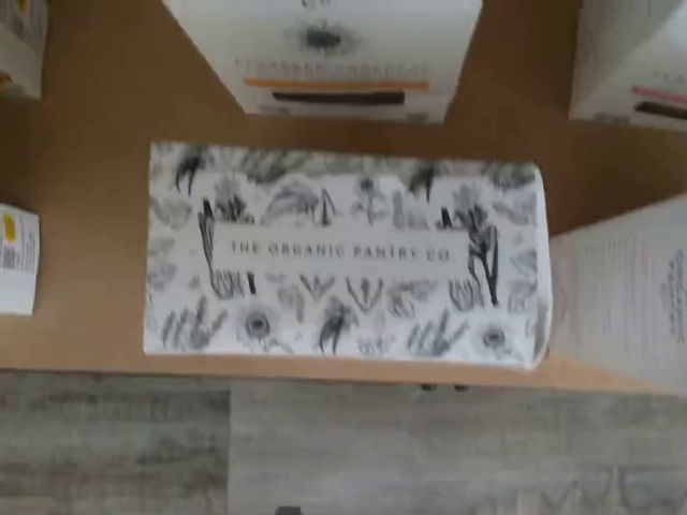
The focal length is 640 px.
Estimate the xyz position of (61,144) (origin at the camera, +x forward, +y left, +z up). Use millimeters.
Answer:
(389, 174, 75)

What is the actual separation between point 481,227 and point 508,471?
0.30m

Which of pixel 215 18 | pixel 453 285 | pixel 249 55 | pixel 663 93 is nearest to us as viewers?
pixel 453 285

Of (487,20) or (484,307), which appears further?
(487,20)

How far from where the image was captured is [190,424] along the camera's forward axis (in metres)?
0.45

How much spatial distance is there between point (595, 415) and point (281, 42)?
1.052 feet

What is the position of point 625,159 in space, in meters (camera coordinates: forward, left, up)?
(0.382, -0.160, 0.065)

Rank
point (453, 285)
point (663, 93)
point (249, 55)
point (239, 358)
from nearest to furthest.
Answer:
point (453, 285) < point (249, 55) < point (663, 93) < point (239, 358)

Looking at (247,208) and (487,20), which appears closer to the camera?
(247,208)

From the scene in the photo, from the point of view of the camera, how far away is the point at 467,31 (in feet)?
0.84

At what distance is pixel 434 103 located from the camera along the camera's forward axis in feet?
1.15

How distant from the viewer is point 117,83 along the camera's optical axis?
1.284ft

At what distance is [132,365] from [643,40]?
0.31 metres

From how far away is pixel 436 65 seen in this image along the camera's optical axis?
0.29 m

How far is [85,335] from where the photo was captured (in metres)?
0.38

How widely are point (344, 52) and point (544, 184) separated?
0.16m

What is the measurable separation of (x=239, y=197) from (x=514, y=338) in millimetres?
92

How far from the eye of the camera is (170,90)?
0.39 meters

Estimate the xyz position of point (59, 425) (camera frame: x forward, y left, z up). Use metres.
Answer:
(0.449, 0.202, -0.107)

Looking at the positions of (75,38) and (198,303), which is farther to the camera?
(75,38)

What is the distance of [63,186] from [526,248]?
30.1 centimetres

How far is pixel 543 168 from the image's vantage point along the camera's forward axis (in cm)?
38.4

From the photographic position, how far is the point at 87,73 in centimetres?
39.2
